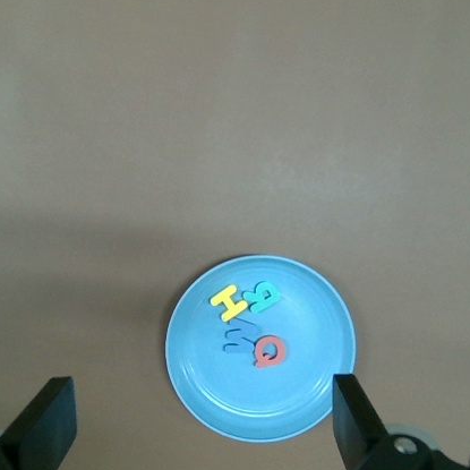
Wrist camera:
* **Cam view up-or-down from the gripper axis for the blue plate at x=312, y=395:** down
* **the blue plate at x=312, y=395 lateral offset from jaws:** right 9.7 cm
